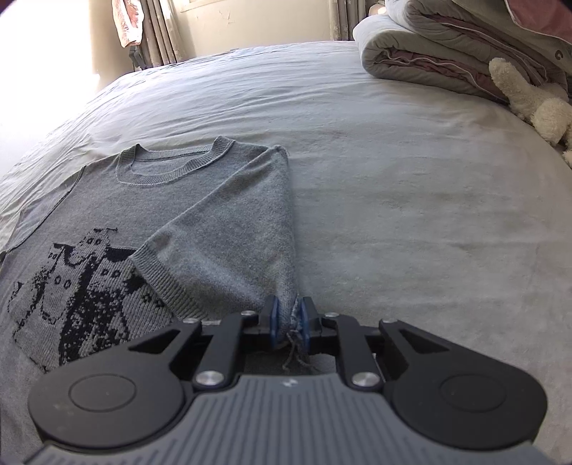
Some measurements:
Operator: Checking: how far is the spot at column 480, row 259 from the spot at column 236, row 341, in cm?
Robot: They're about 19.2 centimetres apart.
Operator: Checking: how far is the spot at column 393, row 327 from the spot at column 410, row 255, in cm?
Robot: They're about 11.5 centimetres apart.
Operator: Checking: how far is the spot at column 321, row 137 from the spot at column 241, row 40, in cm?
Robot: They're about 223.3 centimetres apart.
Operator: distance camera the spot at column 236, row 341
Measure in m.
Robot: The spot at column 236, row 341 sits about 0.076 metres away.
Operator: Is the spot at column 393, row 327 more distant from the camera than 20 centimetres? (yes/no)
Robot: No.
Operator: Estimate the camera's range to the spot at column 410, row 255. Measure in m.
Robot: Its depth is about 0.182 metres.
